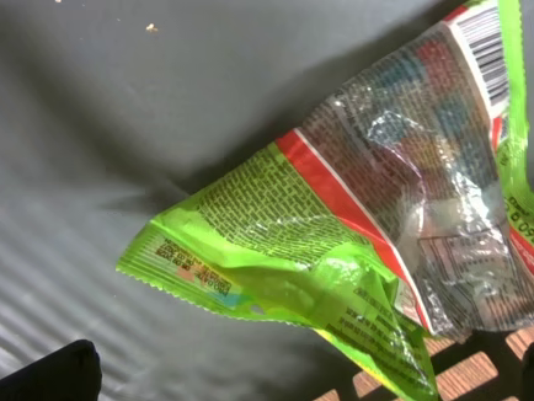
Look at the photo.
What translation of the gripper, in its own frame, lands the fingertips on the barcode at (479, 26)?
right 6.1 cm; up 7.3 cm; forward 8.2 cm

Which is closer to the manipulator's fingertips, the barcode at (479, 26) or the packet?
packet

